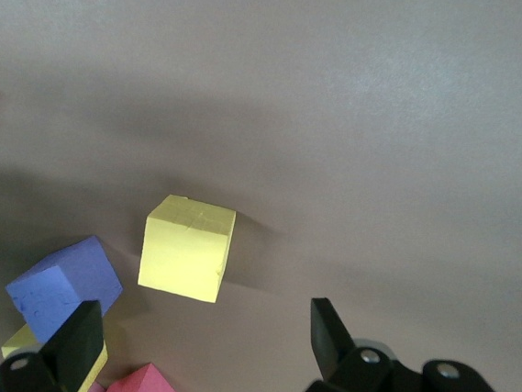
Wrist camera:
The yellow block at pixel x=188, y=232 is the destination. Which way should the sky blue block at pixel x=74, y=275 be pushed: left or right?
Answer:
Right
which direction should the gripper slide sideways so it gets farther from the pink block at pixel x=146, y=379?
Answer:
Right
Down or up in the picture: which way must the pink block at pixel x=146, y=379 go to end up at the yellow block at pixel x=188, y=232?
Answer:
Up
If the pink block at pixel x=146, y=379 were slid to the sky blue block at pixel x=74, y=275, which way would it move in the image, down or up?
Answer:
Up
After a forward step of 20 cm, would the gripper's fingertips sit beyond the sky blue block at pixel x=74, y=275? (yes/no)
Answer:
Yes
